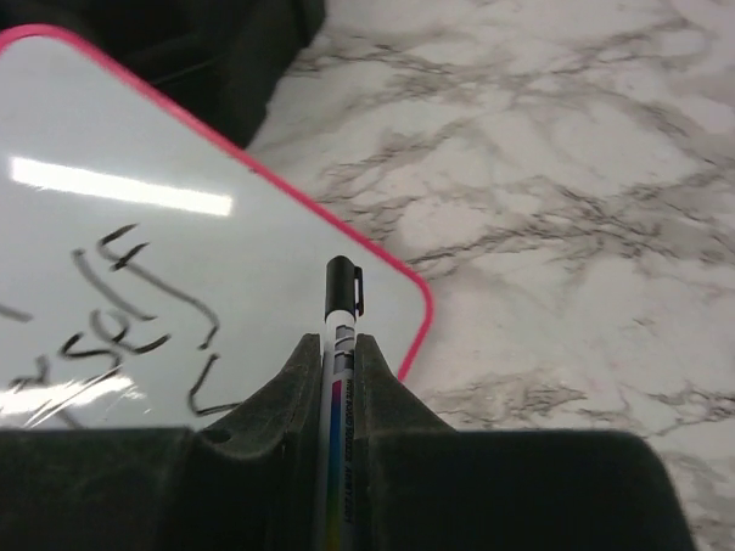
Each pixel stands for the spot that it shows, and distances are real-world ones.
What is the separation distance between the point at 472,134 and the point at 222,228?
220 mm

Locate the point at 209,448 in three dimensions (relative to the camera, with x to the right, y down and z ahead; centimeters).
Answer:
(-1.4, 1.5, 4.0)

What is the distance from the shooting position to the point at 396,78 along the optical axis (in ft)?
1.336

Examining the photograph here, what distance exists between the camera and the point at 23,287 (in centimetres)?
22.5

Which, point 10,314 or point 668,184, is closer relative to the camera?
point 10,314

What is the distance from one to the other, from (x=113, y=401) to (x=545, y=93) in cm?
37.9

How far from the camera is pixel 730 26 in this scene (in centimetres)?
40.1

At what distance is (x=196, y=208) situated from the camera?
26.0 centimetres

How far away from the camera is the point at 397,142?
38.5cm

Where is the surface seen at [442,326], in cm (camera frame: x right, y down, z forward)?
(5.2, 3.6, 33.2)

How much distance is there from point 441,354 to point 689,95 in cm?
29.1

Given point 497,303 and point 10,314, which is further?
point 497,303

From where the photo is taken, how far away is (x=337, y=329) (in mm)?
156

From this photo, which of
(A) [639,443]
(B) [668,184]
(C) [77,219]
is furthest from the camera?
(B) [668,184]

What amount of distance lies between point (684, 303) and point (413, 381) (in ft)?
0.636

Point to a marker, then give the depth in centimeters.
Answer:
(338, 392), 12.1 centimeters

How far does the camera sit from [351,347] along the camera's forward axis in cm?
14.6

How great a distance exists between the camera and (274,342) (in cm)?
26.8
